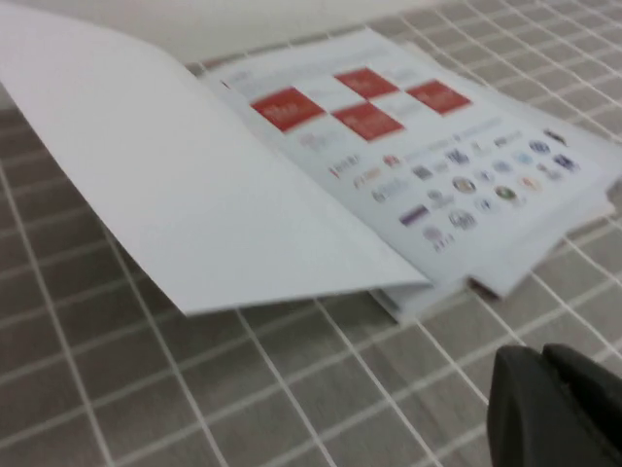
- farther from lens, the spot at pixel [323, 85] or the spot at pixel [620, 306]: spot at pixel [323, 85]
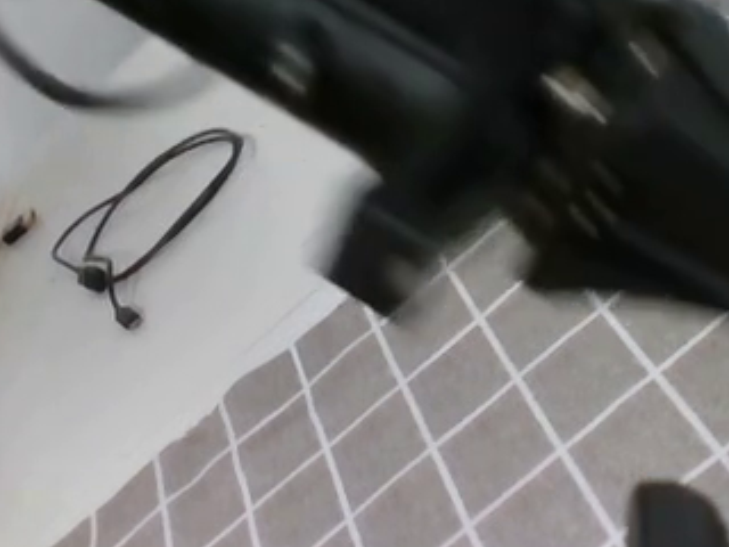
- farther from lens, the spot at pixel [541, 532] or the spot at pixel [64, 352]: spot at pixel [64, 352]
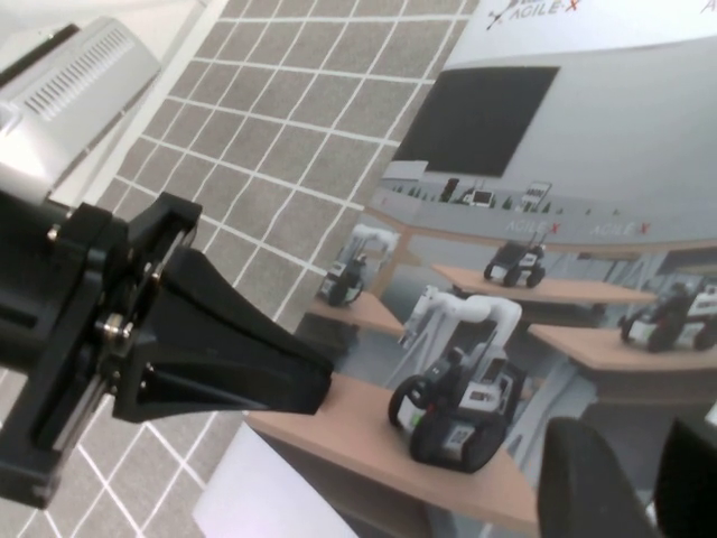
- farther from lens, the spot at pixel [261, 269] or the cover at [583, 168]: spot at pixel [261, 269]
